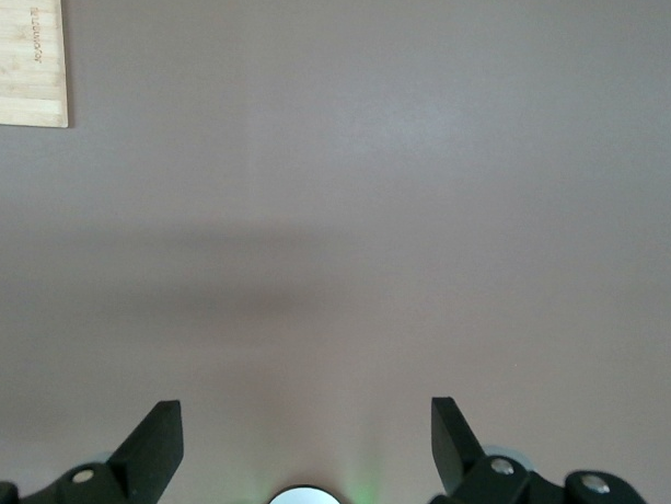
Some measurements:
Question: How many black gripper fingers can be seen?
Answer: Two

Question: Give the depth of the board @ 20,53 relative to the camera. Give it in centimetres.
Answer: 58.2

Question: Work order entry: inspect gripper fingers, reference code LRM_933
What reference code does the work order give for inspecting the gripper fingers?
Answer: LRM_933

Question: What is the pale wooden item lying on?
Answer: A plain grey surface

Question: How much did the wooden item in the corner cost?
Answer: Can't tell from the photo

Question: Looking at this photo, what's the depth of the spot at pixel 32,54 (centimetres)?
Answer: 58.3

